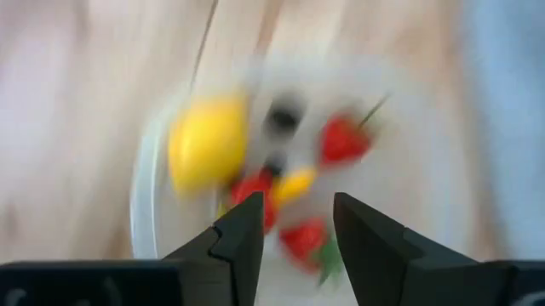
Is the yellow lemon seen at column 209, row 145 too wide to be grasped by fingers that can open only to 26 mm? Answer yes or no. Yes
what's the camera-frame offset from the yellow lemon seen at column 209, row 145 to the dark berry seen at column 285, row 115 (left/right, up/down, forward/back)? 37 mm to the right / 21 mm up / 45 mm forward
